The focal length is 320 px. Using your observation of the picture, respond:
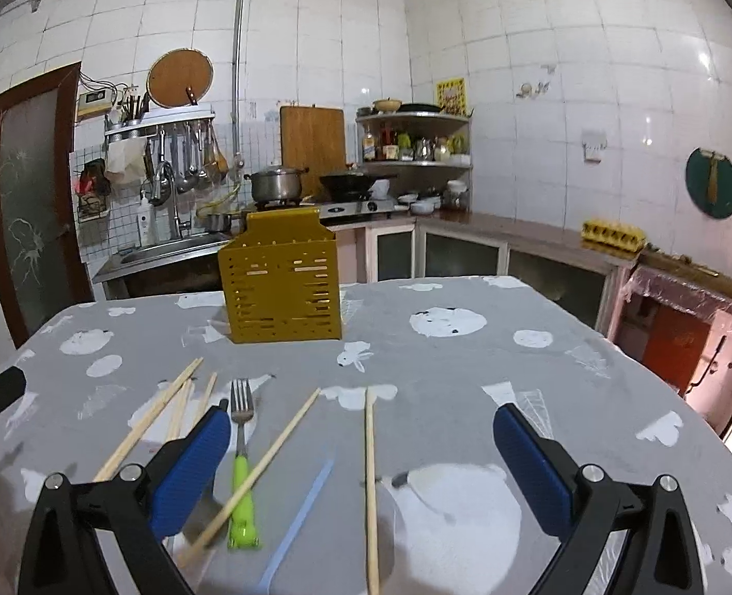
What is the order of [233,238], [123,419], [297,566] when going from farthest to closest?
[233,238] → [123,419] → [297,566]

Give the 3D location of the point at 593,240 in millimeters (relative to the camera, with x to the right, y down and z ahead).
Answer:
(1015, -266, 1144)

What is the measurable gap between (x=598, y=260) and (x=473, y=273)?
0.618 meters

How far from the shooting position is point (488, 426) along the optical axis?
0.813 feet

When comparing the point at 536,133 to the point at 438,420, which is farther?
the point at 536,133

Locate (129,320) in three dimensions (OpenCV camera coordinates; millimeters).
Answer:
(-429, 37, 462)

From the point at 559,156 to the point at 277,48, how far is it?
1.733 m

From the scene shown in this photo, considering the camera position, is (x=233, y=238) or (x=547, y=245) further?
(x=233, y=238)

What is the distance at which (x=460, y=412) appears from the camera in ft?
0.880

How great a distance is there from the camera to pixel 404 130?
75.59 inches

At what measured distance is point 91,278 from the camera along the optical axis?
1.197m

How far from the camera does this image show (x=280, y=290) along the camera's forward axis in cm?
38.7

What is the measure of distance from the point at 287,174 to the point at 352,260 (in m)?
0.517

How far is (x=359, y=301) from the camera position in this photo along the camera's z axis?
0.518 metres

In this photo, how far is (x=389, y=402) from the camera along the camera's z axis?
0.288 meters

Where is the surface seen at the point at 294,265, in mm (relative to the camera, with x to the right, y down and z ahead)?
(-86, -39, 378)

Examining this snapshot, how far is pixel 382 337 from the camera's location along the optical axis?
40.9 centimetres

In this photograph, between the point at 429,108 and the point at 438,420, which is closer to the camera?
the point at 438,420

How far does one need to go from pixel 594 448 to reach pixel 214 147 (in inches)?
70.88

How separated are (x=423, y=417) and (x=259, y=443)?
0.145 m

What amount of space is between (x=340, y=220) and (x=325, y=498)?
135.6cm

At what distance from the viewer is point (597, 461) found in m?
0.184

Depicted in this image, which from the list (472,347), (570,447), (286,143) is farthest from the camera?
(286,143)
